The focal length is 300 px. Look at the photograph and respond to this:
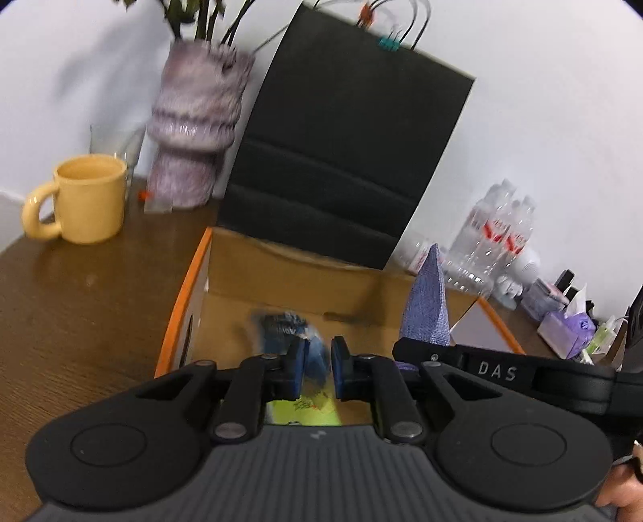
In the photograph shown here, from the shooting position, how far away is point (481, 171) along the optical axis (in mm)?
490

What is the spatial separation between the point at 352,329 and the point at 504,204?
402 millimetres

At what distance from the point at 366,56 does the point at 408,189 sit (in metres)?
0.19

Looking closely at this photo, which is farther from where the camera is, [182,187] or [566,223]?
[566,223]

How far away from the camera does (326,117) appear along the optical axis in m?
0.34

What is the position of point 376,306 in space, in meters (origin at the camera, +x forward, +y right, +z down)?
(0.325, 0.062, 0.040)

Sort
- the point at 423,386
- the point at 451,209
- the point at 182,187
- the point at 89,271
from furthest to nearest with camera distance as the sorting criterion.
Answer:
the point at 451,209 → the point at 182,187 → the point at 89,271 → the point at 423,386

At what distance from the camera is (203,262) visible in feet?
0.72

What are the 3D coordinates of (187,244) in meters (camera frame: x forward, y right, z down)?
(0.342, -0.162, -0.030)

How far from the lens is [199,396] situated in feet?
0.24

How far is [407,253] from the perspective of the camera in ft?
1.61

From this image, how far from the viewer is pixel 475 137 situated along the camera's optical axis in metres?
0.46

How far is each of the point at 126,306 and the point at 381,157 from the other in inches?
13.46

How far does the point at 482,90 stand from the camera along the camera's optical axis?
0.41 meters

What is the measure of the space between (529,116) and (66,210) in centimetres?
74.4

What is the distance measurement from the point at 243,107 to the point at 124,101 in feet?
0.80

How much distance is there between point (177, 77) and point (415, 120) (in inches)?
12.25

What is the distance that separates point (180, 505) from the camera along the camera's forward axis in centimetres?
3.5

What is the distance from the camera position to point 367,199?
0.40 m

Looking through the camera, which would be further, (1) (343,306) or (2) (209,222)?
(2) (209,222)

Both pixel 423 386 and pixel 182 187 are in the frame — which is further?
pixel 182 187

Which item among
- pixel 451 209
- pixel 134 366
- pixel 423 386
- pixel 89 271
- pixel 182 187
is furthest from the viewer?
pixel 451 209

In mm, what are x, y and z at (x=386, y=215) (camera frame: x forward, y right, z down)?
(410, 94, -77)
